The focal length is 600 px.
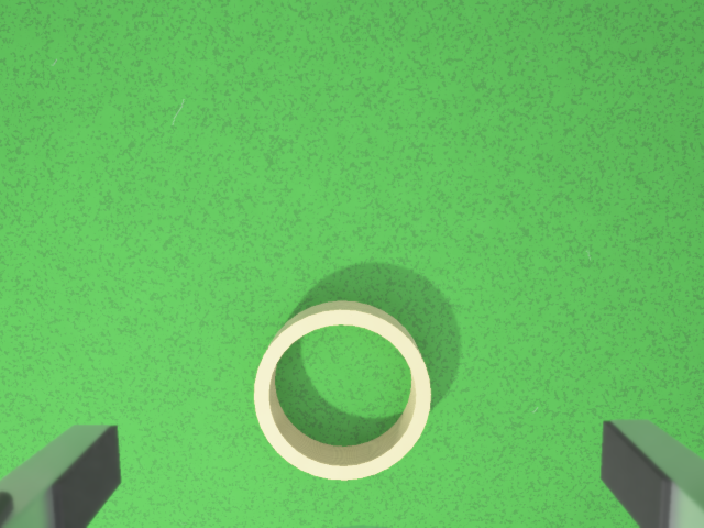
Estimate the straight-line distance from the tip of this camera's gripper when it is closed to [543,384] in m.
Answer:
0.23

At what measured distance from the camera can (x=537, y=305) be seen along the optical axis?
12.79 inches

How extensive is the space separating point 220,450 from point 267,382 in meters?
0.06

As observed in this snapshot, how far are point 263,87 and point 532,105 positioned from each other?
0.14 meters

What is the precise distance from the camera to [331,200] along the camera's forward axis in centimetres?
31.8

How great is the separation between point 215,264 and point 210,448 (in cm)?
10.5

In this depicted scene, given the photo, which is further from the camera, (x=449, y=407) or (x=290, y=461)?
(x=449, y=407)

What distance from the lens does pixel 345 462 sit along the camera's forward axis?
1.037 ft

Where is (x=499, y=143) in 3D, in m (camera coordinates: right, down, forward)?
(0.078, -0.063, 0.314)

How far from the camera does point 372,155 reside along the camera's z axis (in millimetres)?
315

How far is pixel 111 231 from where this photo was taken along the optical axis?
1.051ft

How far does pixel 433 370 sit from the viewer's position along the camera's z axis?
12.98 inches

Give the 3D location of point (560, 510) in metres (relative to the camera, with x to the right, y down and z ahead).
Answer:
(0.119, 0.141, 0.340)

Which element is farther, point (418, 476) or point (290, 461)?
point (418, 476)

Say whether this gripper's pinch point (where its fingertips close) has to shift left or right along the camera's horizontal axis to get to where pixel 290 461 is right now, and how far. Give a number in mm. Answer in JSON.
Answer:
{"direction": "left", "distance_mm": 34}

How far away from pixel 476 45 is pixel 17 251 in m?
0.27

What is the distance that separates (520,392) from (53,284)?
0.26 metres

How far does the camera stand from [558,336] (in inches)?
12.87

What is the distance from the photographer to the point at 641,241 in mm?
320

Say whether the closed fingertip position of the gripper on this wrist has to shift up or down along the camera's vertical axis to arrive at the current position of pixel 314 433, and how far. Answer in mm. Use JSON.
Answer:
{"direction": "down", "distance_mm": 55}

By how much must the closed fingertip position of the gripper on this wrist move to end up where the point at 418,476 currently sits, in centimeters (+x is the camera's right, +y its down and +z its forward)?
(3.6, 8.0, 20.8)

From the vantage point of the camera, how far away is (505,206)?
318 mm

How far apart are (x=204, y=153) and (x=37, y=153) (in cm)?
8.8

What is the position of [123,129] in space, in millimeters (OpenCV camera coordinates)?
(-120, -71, 313)
